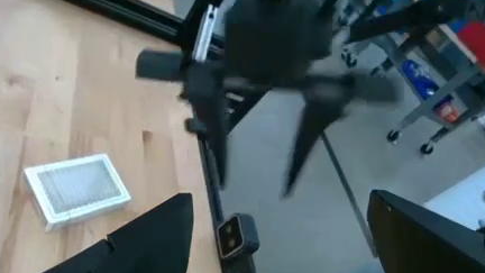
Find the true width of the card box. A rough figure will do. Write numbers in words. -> nine centimetres
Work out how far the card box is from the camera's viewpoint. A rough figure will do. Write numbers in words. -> thirty-eight centimetres
